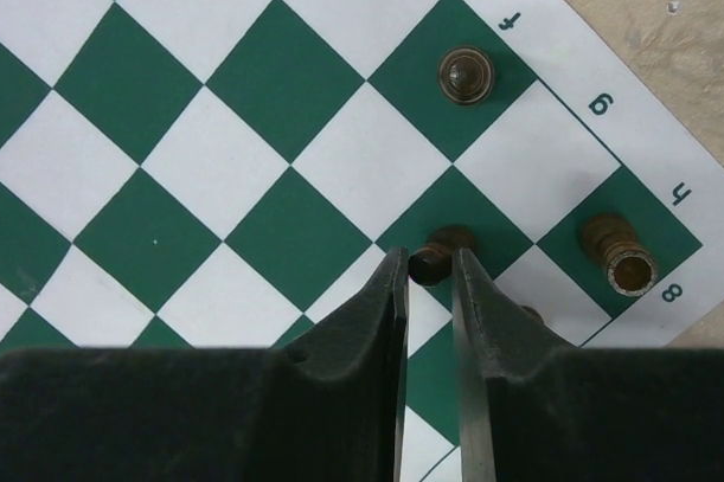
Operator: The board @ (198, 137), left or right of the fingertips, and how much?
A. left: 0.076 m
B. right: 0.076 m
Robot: A.
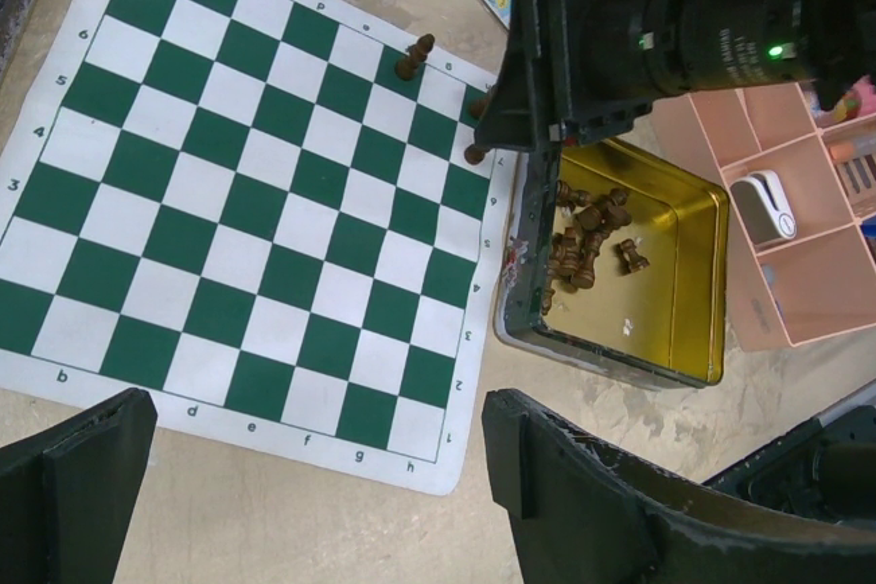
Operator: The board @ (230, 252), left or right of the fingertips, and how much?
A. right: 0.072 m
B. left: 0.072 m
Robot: B.
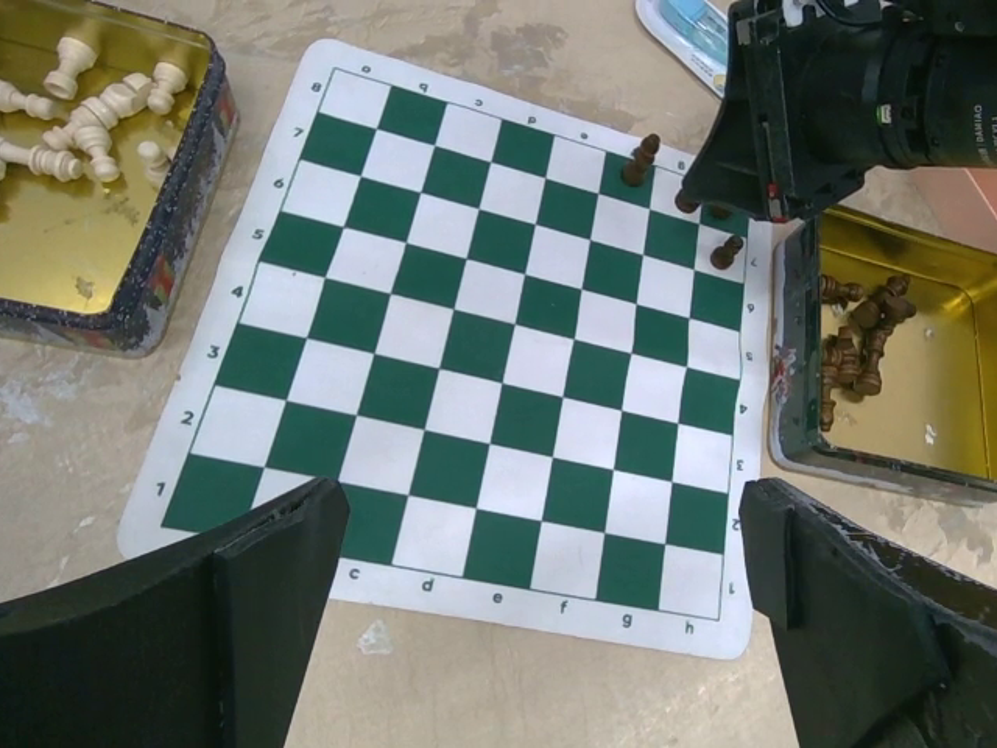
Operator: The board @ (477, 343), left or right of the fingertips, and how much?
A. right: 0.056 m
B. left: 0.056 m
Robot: B.
